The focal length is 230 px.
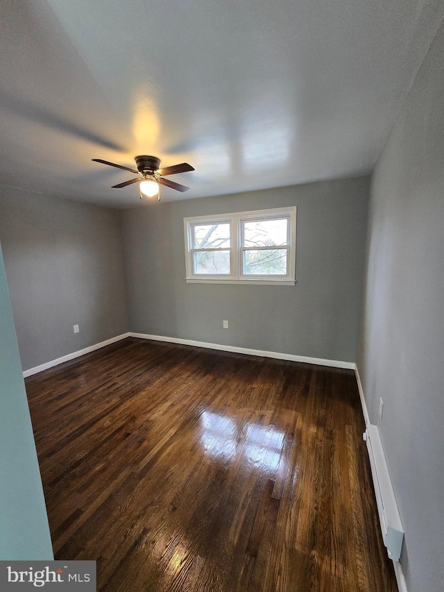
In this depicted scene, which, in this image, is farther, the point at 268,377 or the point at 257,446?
the point at 268,377

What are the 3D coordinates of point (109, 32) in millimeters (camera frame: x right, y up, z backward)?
(-462, 1078, -963)

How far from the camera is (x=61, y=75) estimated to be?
3.83 feet

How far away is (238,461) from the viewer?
1736 mm

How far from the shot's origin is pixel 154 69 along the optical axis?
45.4 inches

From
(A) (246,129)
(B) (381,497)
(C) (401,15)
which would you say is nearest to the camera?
(C) (401,15)

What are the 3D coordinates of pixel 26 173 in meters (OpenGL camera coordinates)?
(-2.06, 1.29, -2.46)

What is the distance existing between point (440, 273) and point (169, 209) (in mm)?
3668

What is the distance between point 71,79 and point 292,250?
2.66 m

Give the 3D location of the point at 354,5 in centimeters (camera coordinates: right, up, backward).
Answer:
(49, 107, -87)

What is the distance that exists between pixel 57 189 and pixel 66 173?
29.0 inches

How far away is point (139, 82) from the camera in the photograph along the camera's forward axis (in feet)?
4.08

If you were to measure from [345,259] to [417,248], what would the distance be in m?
1.94

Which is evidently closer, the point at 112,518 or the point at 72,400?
the point at 112,518

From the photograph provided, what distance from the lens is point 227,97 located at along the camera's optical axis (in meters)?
1.36

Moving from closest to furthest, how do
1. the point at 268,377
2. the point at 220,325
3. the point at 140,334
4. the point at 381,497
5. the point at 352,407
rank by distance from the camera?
1. the point at 381,497
2. the point at 352,407
3. the point at 268,377
4. the point at 220,325
5. the point at 140,334

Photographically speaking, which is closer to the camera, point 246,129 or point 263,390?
point 246,129

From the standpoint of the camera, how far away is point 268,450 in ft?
6.02

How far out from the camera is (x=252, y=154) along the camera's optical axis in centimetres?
211

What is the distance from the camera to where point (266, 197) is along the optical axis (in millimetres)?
3242

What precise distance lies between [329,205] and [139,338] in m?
3.87

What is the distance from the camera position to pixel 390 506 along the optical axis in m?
1.19

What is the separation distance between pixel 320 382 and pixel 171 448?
71.9 inches
